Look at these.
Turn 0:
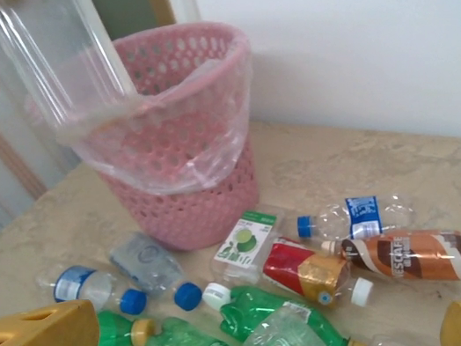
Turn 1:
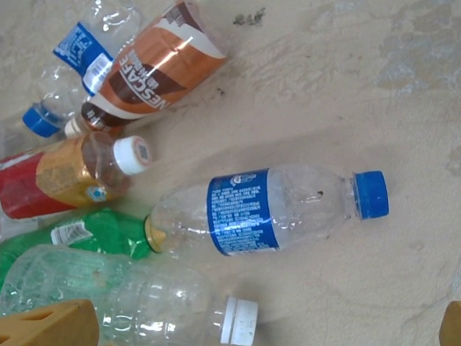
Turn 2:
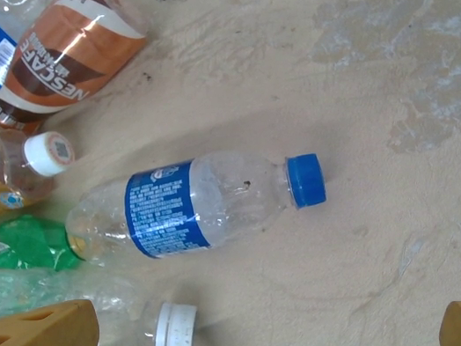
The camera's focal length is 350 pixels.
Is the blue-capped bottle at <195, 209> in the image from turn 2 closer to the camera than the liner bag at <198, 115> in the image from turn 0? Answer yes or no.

Yes.

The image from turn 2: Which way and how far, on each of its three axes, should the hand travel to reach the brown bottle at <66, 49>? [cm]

Left 13.9 cm, then up 5.4 cm, then forward 18.3 cm.

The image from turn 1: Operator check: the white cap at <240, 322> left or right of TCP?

Left.

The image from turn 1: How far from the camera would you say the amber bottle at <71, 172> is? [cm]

27.1 cm.

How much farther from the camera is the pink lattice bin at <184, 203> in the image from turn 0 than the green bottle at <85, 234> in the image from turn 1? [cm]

17.4 cm.

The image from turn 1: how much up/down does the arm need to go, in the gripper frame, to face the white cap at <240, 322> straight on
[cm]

Down 10.7 cm.

